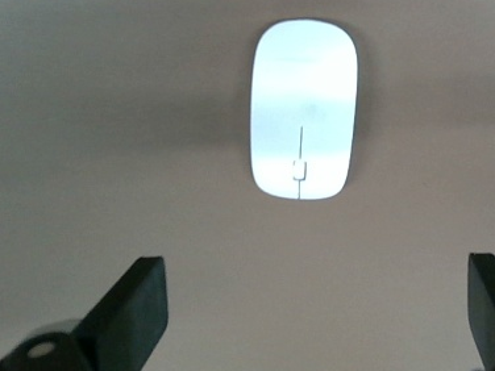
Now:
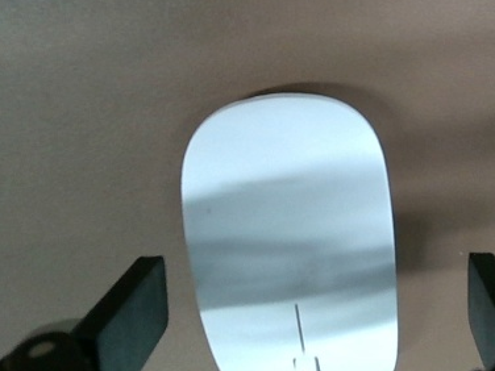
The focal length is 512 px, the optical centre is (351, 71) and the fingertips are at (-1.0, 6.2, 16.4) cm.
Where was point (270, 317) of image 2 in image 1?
[286, 137]
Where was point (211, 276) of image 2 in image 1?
[260, 109]
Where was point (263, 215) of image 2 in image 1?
[291, 81]
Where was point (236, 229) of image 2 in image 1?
[277, 85]
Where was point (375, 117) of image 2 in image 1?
[356, 40]
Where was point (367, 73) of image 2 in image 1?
[356, 16]
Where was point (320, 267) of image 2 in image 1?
[316, 113]
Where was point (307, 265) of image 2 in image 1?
[310, 107]
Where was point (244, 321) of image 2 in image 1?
[272, 135]
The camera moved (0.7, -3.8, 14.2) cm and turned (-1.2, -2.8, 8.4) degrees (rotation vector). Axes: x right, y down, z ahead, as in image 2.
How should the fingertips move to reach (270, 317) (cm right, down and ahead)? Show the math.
In image 1: (286, 137)
Lens distortion: small
Corrected for the turn = (286, 137) rotated by (1.2, 2.8, -8.4) degrees = (321, 133)
Disparity in y = 133 - 317 = -184 px
Pixels from centre = 133 - 71 = 62 px
Depth = (focal length · move down - pixels from centre · move ahead) / disparity = (512 · (-3.8) - 62 · 14.2) / (-184) = (-1945.6 - 880.4) / (-184) = -2826 / (-184) = 15.4 cm
Right of the camera = (x - centre x) · depth / focal length = (270 - 351) · 15.4 / 512 = -2.4 cm
Down from the camera = (y - centre y) · depth / focal length = (317 - 71) · 15.4 / 512 = 7.4 cm
From the fingertips = (right, down, depth) - fingertips = (-2.4, 7.4, 15.4) - (-1.0, 6.2, 16.4) = (-1.4, 1.2, -1.0) cm
Would the fingertips close on that exact spot? maybe
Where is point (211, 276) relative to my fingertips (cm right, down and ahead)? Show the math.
In image 1: (260, 109)
Lens distortion: small
Corrected for the turn = (260, 109) rotated by (1.2, 2.8, -8.4) degrees = (291, 109)
Disparity in y = 109 - 276 = -167 px
Pixels from centre = 109 - 71 = 38 px
Depth = (focal length · move down - pixels from centre · move ahead) / disparity = (512 · (-3.8) - 38 · 14.2) / (-167) = (-1945.6 - 539.6) / (-167) = -2485.2 / (-167) = 14.9 cm
Right of the camera = (x - centre x) · depth / focal length = (211 - 351) · 14.9 / 512 = -4.1 cm
Down from the camera = (y - centre y) · depth / focal length = (276 - 71) · 14.9 / 512 = 6.0 cm
From the fingertips = (right, down, depth) - fingertips = (-4.1, 6.0, 14.9) - (-1.0, 6.2, 16.4) = (-3.1, -0.2, -1.5) cm
Would the fingertips close on that exact spot? maybe
